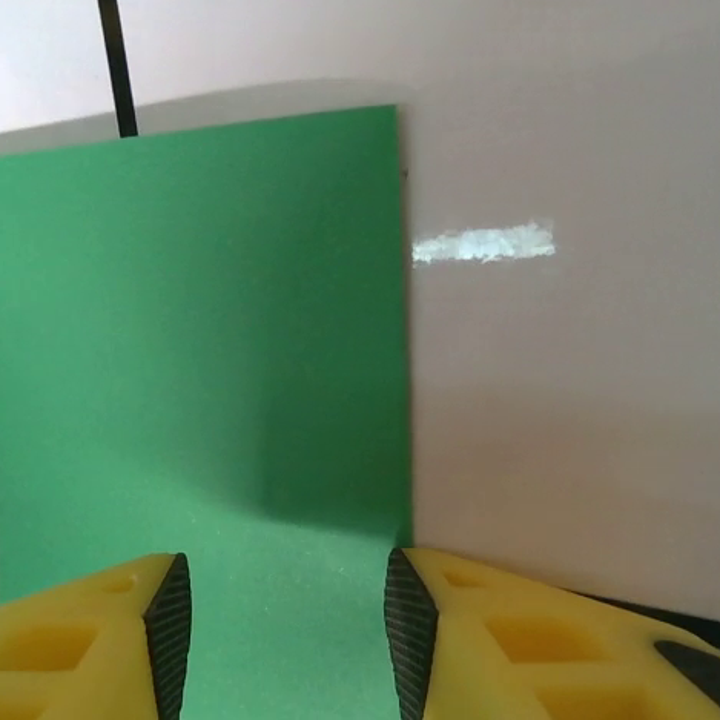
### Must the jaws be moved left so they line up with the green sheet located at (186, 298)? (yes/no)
Yes

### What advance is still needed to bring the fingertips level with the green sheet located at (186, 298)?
1.0 in along the approach axis.

